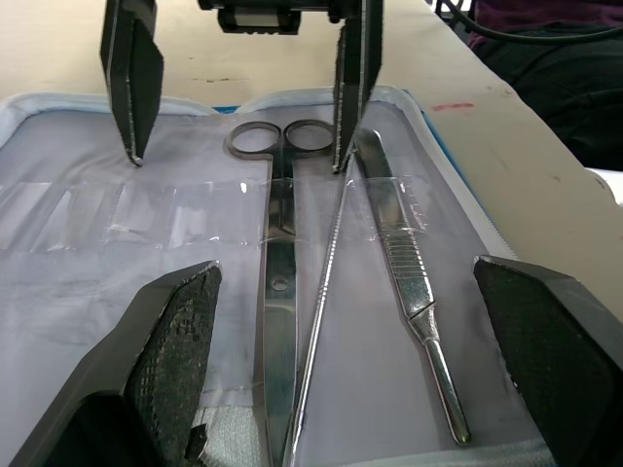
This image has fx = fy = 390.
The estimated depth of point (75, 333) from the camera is 93 mm.
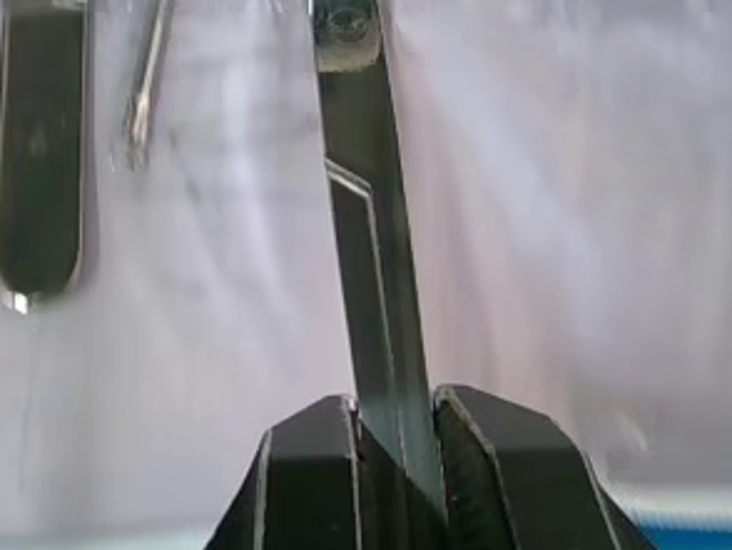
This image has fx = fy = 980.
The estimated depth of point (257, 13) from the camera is 140 mm.
